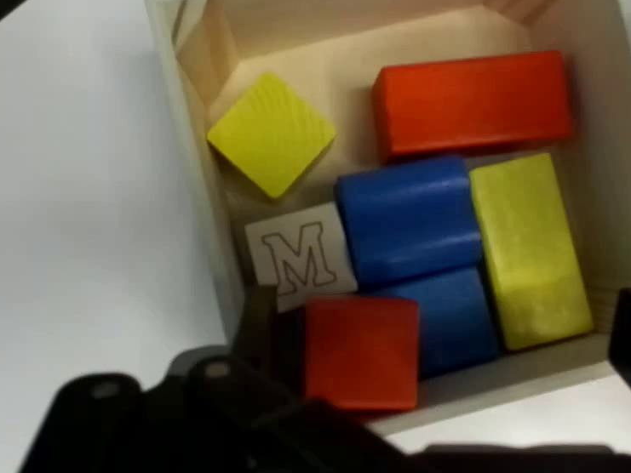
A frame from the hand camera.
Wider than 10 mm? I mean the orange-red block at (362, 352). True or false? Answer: true
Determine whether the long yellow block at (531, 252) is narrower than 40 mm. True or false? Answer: true
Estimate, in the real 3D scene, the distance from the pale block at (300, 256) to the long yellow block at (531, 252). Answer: 74 mm
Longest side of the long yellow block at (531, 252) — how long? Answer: 59 mm
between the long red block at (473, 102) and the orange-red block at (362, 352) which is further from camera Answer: the long red block
